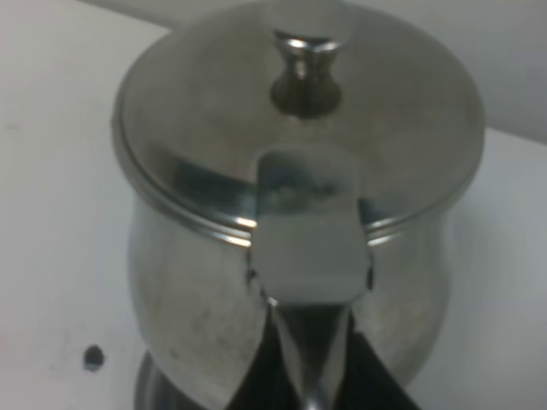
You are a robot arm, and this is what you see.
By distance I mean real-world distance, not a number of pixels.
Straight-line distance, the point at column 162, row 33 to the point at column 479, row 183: 20.1 cm.
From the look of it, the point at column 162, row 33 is 36.5 cm from the camera.
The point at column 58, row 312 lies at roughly 24.7 cm from the camera.
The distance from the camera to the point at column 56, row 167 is 29.7 cm.
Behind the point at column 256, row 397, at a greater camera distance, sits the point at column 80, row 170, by 20.5 cm.
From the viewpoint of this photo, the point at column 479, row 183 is 30.2 cm away.
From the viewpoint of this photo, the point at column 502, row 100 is 35.0 cm away.
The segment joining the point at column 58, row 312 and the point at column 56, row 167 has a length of 8.1 cm.
